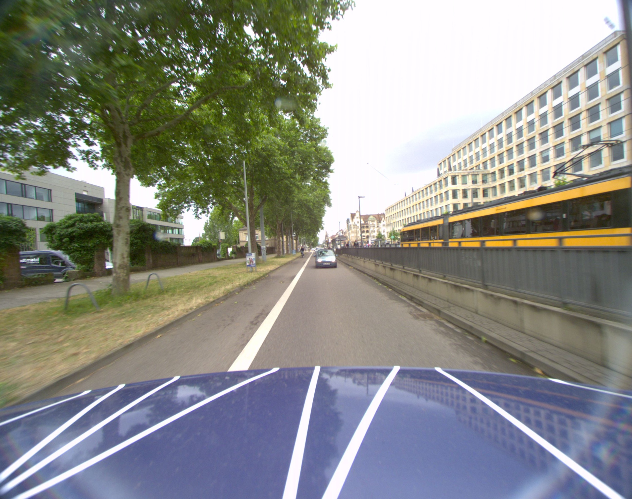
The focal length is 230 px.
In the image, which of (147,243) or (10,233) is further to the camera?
(147,243)

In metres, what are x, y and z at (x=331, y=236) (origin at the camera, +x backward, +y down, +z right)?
(-57.43, -3.06, 3.71)

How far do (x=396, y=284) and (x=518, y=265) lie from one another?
18.1 feet

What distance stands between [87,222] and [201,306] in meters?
15.7

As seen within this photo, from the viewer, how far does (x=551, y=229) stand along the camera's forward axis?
11048 mm

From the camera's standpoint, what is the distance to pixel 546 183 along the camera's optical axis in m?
46.7

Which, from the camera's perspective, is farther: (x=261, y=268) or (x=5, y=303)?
(x=261, y=268)

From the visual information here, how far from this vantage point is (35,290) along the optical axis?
38.8ft

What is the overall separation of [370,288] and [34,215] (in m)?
62.8

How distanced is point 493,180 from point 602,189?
214ft

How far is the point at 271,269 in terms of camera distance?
16.6 m

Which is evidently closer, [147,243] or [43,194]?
[147,243]

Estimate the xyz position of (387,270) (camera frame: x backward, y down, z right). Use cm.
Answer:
(-1015, 90, 311)

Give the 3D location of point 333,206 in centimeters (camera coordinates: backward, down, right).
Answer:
(-4024, -735, 306)

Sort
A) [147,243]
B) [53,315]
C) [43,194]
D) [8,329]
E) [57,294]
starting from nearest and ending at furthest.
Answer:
1. [8,329]
2. [53,315]
3. [57,294]
4. [147,243]
5. [43,194]

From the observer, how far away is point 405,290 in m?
7.95

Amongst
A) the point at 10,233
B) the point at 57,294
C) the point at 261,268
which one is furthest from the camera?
the point at 261,268

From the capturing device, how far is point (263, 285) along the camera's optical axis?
35.2ft

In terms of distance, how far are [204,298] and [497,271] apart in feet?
26.0

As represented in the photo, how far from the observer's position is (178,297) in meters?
8.02

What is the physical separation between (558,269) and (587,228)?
12.4 metres

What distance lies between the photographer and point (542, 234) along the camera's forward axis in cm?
1135

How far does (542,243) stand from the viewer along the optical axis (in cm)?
1133
